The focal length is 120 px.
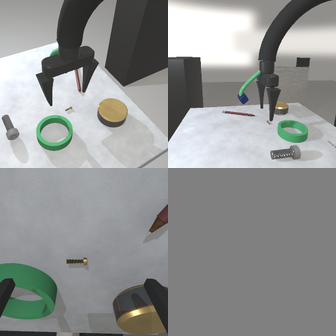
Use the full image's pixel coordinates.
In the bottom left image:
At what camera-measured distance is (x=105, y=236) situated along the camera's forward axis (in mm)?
113

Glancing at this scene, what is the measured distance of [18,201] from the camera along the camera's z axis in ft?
0.30

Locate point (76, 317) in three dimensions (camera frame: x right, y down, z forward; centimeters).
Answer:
(-1.5, 12.4, 22.7)

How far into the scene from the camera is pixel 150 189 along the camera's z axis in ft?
0.29

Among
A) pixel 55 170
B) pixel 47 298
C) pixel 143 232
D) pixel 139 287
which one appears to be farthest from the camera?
pixel 139 287

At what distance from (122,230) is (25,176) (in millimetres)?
87

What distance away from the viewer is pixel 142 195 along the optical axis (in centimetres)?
9.2

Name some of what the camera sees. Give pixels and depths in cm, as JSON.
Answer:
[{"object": "bolt", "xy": [77, 261], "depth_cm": 12.6}, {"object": "can", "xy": [137, 311], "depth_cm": 14.1}]

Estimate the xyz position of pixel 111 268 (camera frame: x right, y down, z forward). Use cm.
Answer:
(3.2, 1.9, 14.2)

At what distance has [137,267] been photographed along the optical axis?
0.14 metres

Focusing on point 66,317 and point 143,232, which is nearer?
point 143,232

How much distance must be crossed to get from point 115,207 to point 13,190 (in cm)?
7.9

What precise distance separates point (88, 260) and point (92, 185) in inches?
2.93

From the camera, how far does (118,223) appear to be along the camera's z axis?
106 mm

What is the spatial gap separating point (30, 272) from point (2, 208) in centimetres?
7.0

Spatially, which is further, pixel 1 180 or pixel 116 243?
pixel 116 243

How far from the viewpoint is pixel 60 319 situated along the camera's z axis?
234 mm

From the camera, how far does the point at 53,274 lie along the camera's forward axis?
14.6 cm
